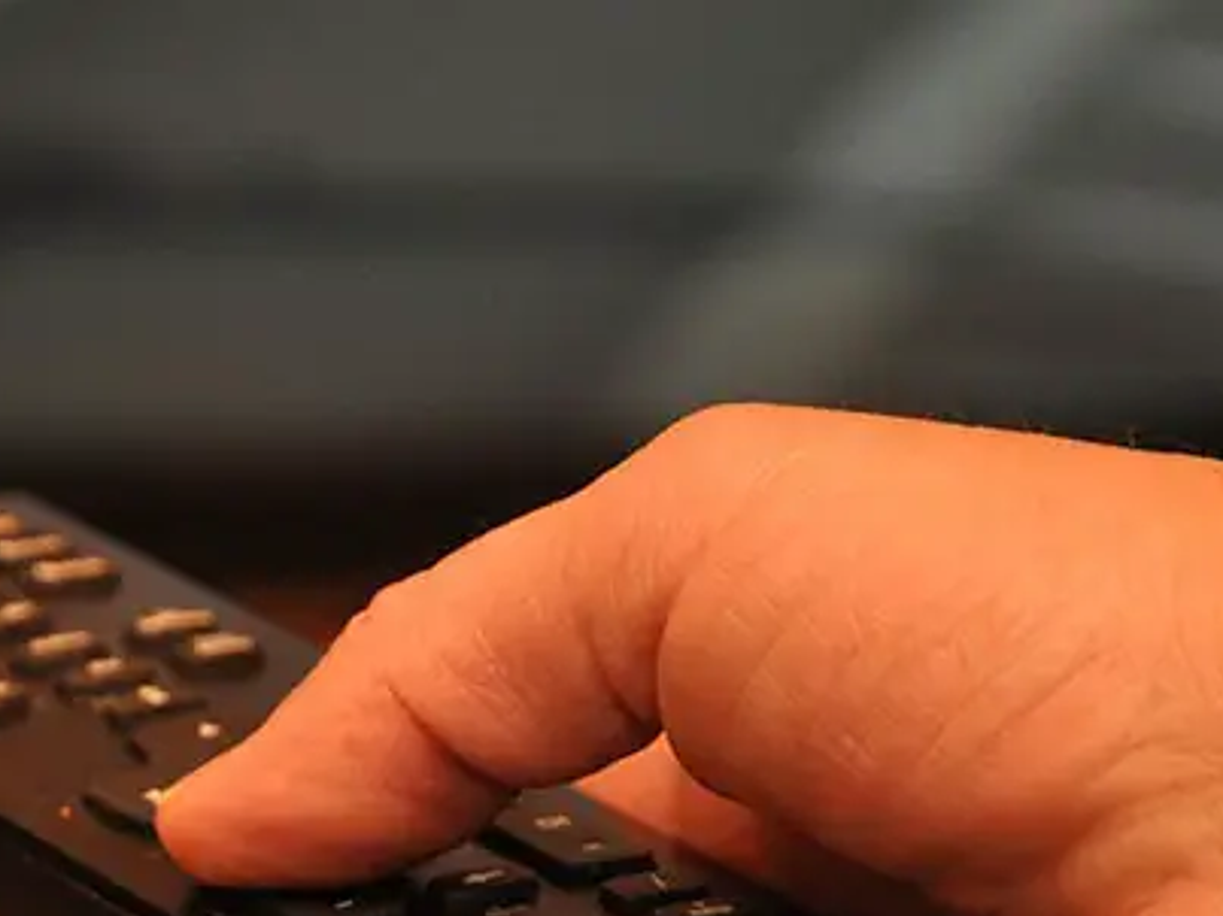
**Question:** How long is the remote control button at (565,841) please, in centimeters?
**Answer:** About 1.6 cm.

